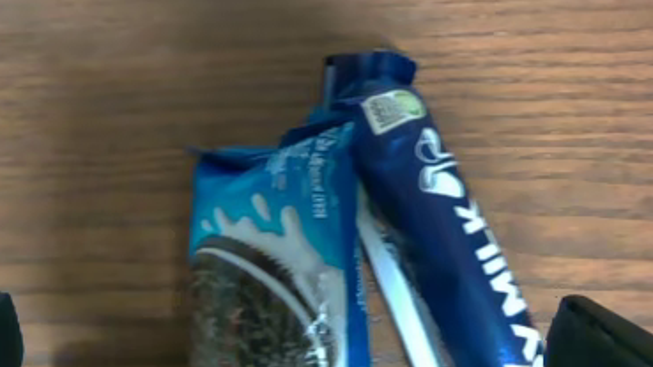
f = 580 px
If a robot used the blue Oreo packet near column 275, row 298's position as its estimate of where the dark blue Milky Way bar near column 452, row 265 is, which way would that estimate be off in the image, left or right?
left
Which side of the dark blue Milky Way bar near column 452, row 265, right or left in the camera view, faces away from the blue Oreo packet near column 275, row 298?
right
